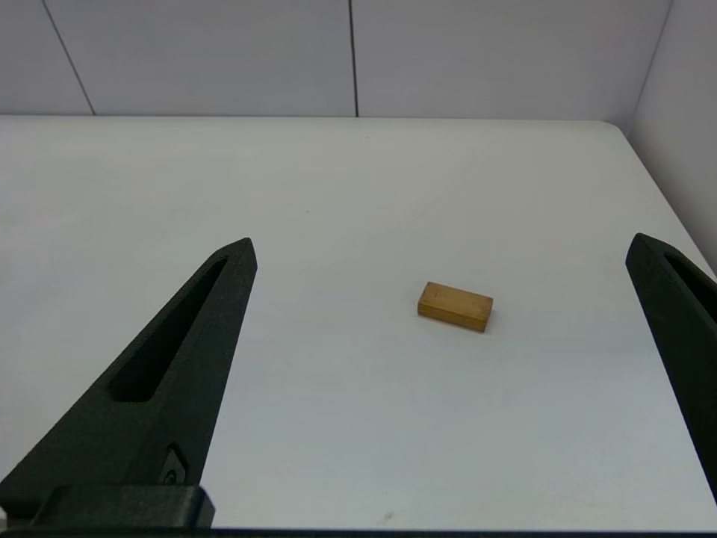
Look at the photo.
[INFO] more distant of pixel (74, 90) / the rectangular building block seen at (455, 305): pixel (74, 90)
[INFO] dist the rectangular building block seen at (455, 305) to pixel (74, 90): 62.5 centimeters
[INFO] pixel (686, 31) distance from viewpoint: 49.5 centimeters
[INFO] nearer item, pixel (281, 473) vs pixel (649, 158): pixel (281, 473)
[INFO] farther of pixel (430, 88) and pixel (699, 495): pixel (430, 88)
